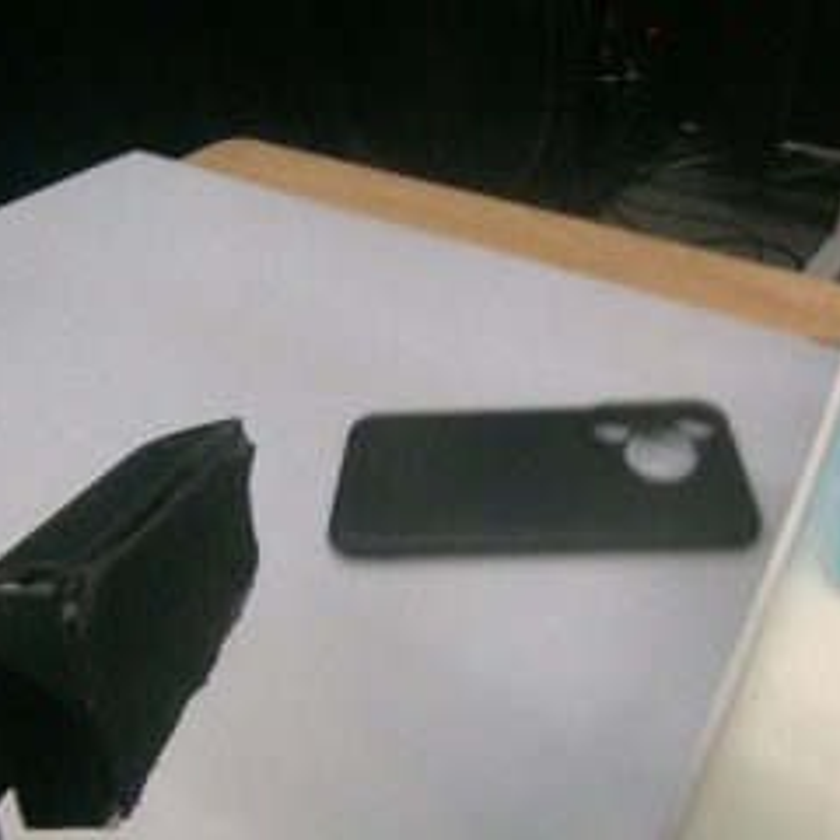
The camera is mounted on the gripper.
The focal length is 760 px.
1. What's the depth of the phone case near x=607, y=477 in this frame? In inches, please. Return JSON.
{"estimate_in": 11.8}
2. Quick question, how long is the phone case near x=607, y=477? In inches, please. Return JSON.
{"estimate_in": 6.3}
